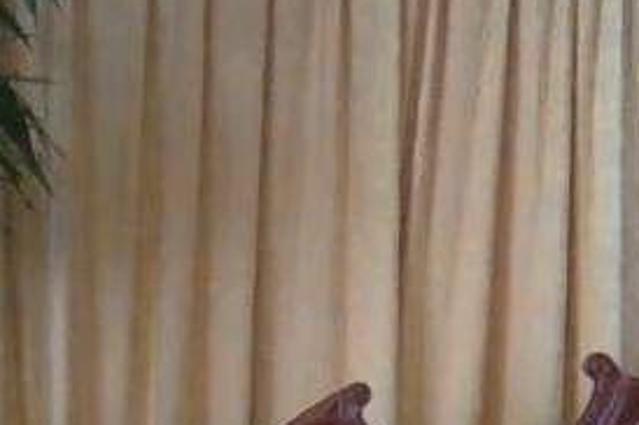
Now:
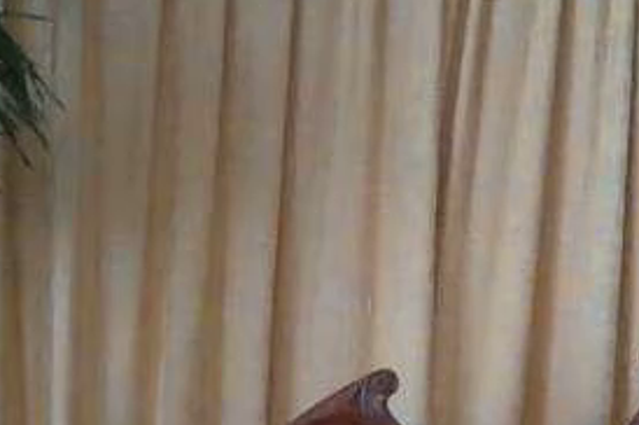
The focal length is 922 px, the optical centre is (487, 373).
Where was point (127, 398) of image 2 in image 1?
[120, 415]
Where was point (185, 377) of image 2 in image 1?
[174, 395]
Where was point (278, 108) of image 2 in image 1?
[254, 149]
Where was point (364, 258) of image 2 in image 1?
[335, 282]
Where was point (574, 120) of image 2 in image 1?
[521, 155]
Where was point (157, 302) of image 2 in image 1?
[147, 327]
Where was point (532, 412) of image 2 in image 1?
[491, 418]
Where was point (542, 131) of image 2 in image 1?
[492, 166]
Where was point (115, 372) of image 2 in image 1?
[109, 392]
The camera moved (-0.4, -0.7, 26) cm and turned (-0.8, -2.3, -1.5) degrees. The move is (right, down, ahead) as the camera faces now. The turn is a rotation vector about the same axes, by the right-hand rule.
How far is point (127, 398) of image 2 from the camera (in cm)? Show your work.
In image 1: (120, 415)
Lens distortion: small
With the camera's turn undone = (120, 415) rotated by (0.8, 2.3, 1.5) degrees = (162, 393)
Parallax in x = 162 - 127 = 35 px
Pixels from centre = 162 - 487 = -325 px
Depth = (focal length * move right - pixels from centre * move ahead) / parallax = (922 * (-0.4) - (-325) * 26) / 35 = (-368.8 - (-8450)) / 35 = 8081.2 / 35 = 230.9 cm
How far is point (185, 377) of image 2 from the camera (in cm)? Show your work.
In image 1: (174, 395)
Lens distortion: small
With the camera's turn undone = (174, 395) rotated by (0.8, 2.3, 1.5) degrees = (214, 374)
Parallax in x = 214 - 185 = 29 px
Pixels from centre = 214 - 487 = -273 px
Depth = (focal length * move right - pixels from centre * move ahead) / parallax = (922 * (-0.4) - (-273) * 26) / 29 = (-368.8 - (-7098)) / 29 = 6729.2 / 29 = 232.0 cm
